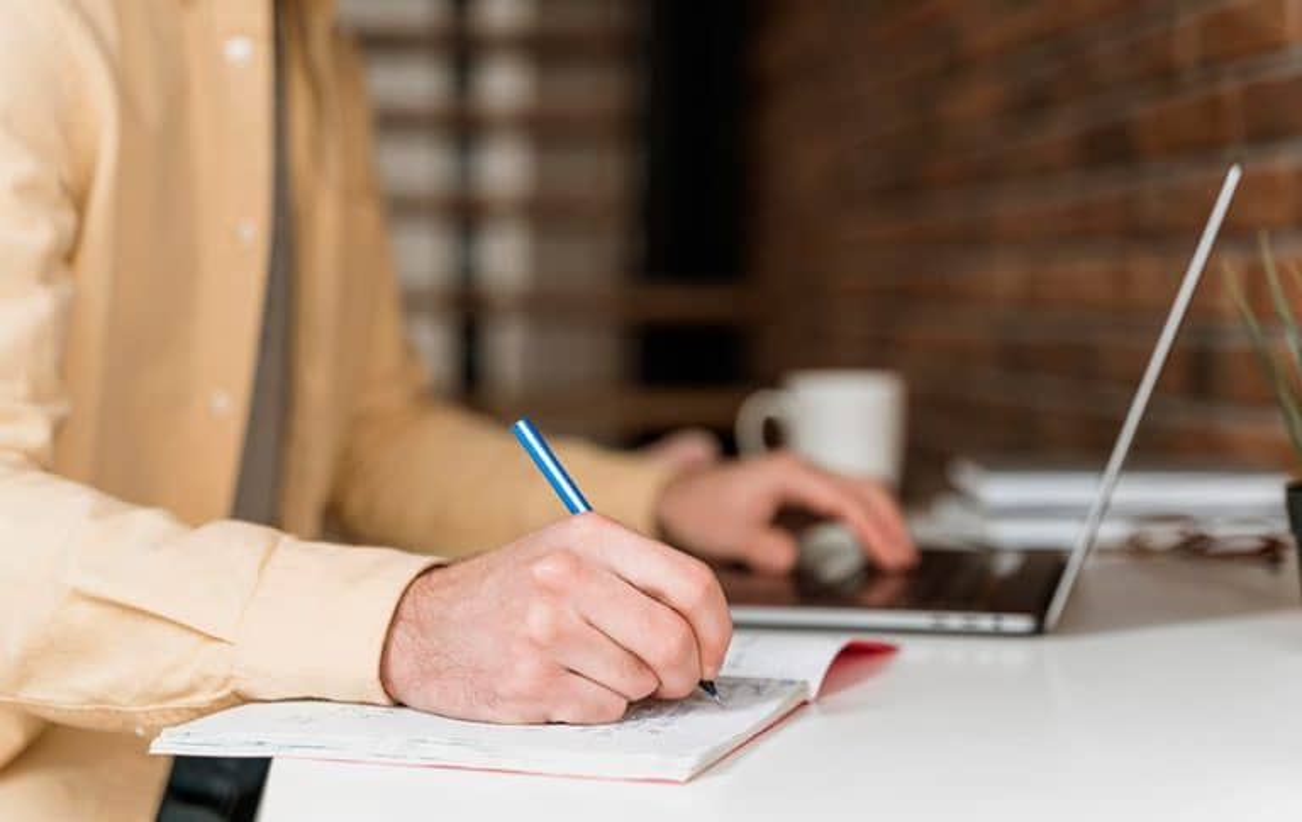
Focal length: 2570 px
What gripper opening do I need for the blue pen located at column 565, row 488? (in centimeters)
0.8 cm.
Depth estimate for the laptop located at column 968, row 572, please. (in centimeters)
131.7 cm.
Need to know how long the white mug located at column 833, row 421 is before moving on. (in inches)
4.3 in.
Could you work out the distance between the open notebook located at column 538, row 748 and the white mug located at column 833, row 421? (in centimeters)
80.7 cm.
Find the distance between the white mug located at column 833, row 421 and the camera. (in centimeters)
171.5 cm.
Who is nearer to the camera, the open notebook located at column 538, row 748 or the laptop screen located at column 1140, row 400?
The open notebook.
